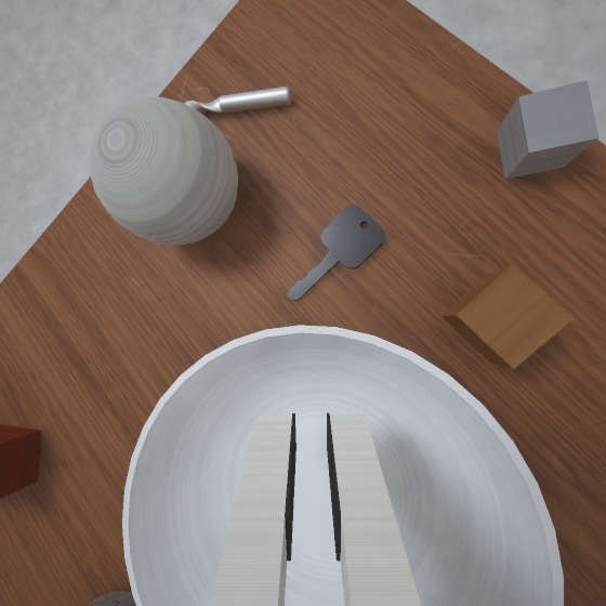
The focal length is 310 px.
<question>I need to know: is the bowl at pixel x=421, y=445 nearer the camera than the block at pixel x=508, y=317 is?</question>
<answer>no</answer>
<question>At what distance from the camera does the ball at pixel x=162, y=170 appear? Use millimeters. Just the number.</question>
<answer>126</answer>
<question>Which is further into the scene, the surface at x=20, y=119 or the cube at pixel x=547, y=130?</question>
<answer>surface at x=20, y=119</answer>
